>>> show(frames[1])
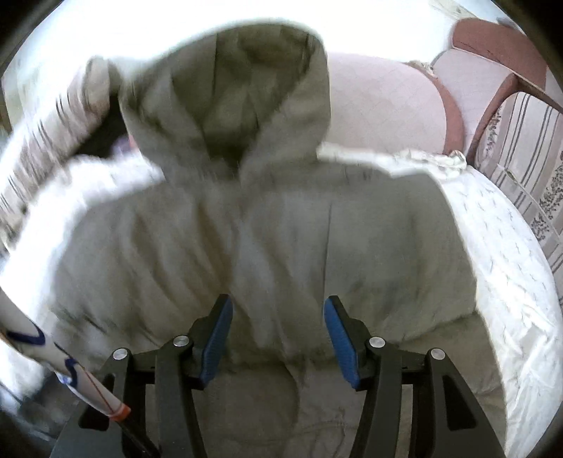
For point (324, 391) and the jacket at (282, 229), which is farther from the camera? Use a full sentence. Given point (324, 391) and the jacket at (282, 229), the farther one from the lens is the jacket at (282, 229).
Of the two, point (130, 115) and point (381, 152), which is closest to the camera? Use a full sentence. Checking point (130, 115) against point (381, 152), the one with less depth is point (130, 115).
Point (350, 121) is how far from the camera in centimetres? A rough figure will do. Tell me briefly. The camera is separated from point (350, 121) by 35 centimeters.
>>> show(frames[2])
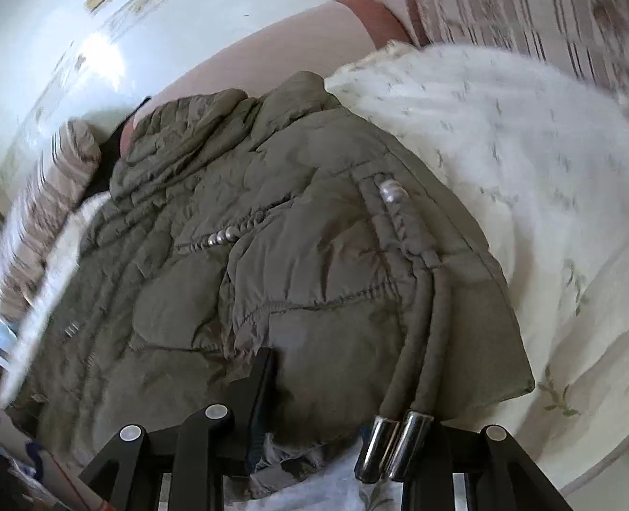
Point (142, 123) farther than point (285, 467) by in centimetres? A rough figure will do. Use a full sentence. Subtracting the depth of point (285, 467) from that of point (142, 123) gives 33 centimeters.
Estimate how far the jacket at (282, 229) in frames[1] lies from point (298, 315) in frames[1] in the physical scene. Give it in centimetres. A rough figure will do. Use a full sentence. The actual distance between point (298, 315) in frames[1] and the jacket at (282, 229) in frames[1] is close to 7 centimeters.
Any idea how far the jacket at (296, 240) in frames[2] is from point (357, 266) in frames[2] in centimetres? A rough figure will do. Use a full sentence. In the real scene, the jacket at (296, 240) in frames[2] and point (357, 266) in frames[2] are separated by 4 centimeters, point to point.
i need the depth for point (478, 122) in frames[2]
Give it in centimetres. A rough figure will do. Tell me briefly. The depth at point (478, 122) in frames[2] is 22 centimeters.
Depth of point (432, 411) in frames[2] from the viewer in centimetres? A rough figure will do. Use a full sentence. The range from the camera to point (432, 411) in frames[2] is 7 centimeters.
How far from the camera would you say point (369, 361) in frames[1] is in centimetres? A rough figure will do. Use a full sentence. Looking through the camera, point (369, 361) in frames[1] is about 7 centimeters away.
